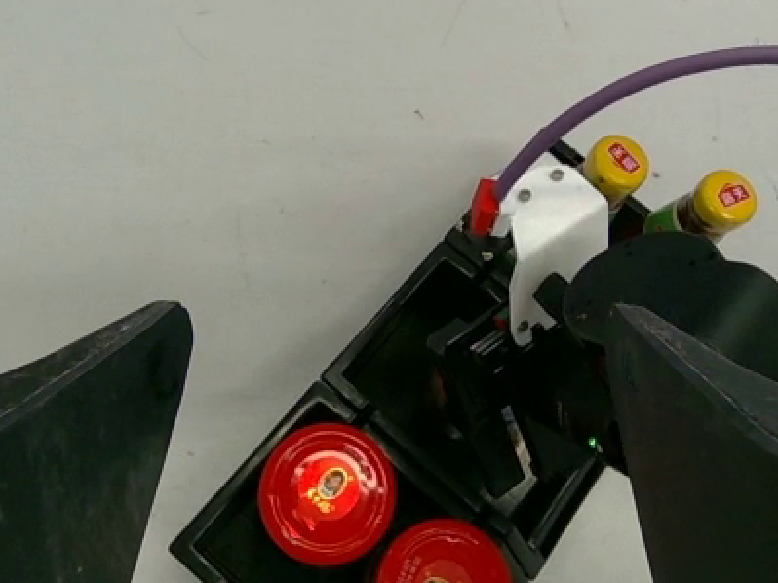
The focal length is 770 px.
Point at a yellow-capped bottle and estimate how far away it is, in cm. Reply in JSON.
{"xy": [720, 205], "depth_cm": 41.0}
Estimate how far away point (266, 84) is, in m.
0.61
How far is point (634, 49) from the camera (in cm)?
69.6
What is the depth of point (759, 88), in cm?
70.6
